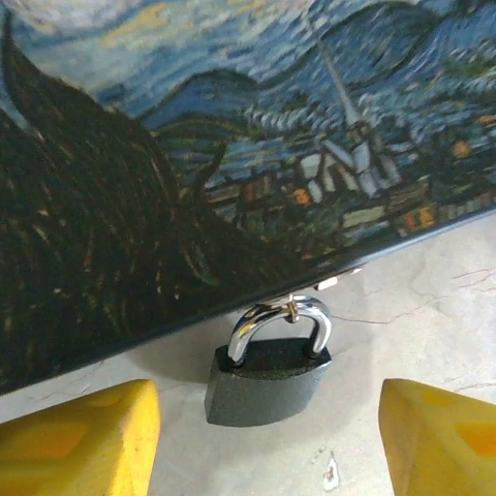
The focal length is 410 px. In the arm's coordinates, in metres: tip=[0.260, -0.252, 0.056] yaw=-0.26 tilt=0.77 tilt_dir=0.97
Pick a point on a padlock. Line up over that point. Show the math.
Padlock: pixel (267, 377)
Going straight down, the gripper lands at: (252, 397)
Error right in the image ~ 0.002 m
Error up in the image ~ 0.005 m
Image right, in the arm's axes = (cos(yaw), sin(yaw)) = (cos(-0.26), sin(-0.26)) = (0.966, -0.257)
Image up, in the arm's axes = (-sin(yaw), cos(yaw)) = (0.257, 0.966)
Move = error right * image right + error up * image up = 0.002 * (0.966, -0.257) + 0.005 * (0.257, 0.966) = (0.003, 0.004) m
Goal = tip + move = (0.260, -0.252) + (0.003, 0.004) = (0.263, -0.248) m
Distance to move = sqrt(0.003**2 + 0.004**2) = 0.005 m
Already lined up (within 0.02 m)? 0.005 < 0.02, so yes
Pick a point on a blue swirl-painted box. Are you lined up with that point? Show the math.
Blue swirl-painted box: pixel (252, 124)
Going straight down, the gripper lands at: (252, 397)
Error right in the image ~ -0.015 m
Error up in the image ~ 0.047 m
Image right, in the arm's axes = (cos(yaw), sin(yaw)) = (cos(-0.26), sin(-0.26)) = (0.966, -0.257)
Image up, in the arm's axes = (-sin(yaw), cos(yaw)) = (0.257, 0.966)
Move = error right * image right + error up * image up = -0.015 * (0.966, -0.257) + 0.047 * (0.257, 0.966) = (-0.002, 0.049) m
Goal = tip + move = (0.260, -0.252) + (-0.002, 0.049) = (0.258, -0.203) m
Distance to move = sqrt((-0.002)**2 + 0.049**2) = 0.049 m
Lined up (within 0.02 m)? 0.049 >= 0.02, so no
